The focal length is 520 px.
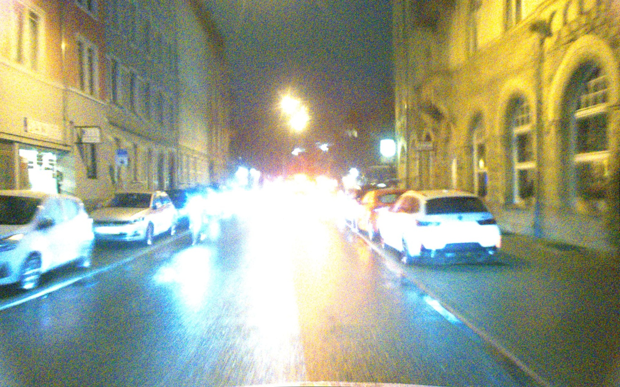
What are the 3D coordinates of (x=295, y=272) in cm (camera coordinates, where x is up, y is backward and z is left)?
(-149, -983, 37)

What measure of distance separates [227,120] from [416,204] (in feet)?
176

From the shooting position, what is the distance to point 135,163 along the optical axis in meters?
23.9

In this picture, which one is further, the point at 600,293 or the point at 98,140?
the point at 98,140

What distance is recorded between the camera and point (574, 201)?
1186cm

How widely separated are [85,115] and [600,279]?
64.5 feet

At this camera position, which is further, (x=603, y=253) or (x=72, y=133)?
(x=72, y=133)

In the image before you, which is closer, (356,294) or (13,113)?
(356,294)

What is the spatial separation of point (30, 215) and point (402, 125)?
24300mm

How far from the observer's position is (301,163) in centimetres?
7693

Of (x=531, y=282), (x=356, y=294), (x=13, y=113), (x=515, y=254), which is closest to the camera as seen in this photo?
(x=356, y=294)

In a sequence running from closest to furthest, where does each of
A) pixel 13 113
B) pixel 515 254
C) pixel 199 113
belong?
1. pixel 515 254
2. pixel 13 113
3. pixel 199 113

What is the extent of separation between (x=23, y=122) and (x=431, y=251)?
1384cm

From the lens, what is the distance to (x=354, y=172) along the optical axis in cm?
6770

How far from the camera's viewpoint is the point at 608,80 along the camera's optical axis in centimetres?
1026

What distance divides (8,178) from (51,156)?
2703 mm

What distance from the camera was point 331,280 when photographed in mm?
9108

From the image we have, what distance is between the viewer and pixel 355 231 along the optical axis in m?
18.6

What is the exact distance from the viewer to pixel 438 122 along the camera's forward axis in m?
22.1

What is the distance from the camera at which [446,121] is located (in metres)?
21.2

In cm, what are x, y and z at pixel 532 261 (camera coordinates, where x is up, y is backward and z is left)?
(-124, -958, -400)

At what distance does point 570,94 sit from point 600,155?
1614 millimetres

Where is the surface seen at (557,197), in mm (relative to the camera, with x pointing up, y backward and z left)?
(-151, -12149, -5642)
